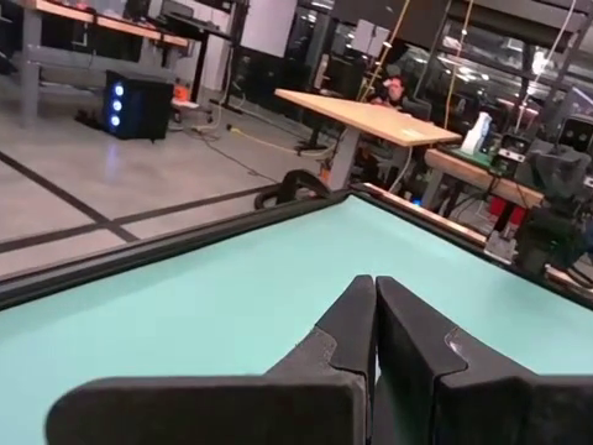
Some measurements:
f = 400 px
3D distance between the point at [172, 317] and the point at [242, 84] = 4.75 m.
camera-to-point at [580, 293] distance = 0.67 m.
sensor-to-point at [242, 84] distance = 4.77 m.
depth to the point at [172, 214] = 2.42 m.
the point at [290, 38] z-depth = 4.45 m.
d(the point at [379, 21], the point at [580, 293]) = 3.45 m.
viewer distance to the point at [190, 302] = 0.39 m.
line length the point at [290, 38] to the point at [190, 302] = 4.57 m.
